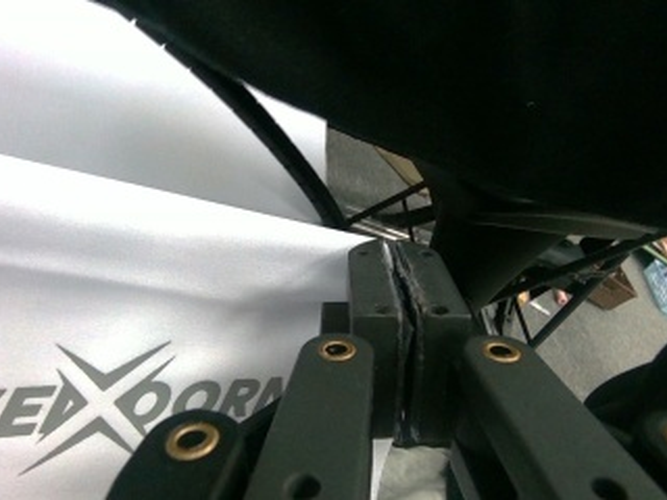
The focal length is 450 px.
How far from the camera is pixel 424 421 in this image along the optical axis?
0.085 meters

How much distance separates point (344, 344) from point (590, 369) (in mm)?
1637

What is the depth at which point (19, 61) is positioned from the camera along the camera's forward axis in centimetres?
22.2

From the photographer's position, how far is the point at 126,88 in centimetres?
24.3

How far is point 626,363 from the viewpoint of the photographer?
1.551 metres

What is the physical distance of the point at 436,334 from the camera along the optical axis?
0.081m

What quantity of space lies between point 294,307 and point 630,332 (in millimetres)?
1945

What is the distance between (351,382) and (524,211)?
0.648ft

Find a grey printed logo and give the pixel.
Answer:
(105,407)

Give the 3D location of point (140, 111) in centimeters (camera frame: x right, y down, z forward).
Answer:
(-9.9, -7.2, 23.7)

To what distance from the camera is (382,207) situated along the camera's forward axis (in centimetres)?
128.0

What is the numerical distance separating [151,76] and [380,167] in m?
1.361

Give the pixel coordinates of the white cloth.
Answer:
(119, 282)

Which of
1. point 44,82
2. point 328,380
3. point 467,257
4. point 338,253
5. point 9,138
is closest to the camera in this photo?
point 328,380

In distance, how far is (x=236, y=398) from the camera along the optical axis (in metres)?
0.162

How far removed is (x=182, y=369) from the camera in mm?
147

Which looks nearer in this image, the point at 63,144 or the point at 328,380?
the point at 328,380

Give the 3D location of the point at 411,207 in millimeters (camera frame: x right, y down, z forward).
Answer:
(231, -126, 1324)

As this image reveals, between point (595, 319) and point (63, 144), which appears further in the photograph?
point (595, 319)
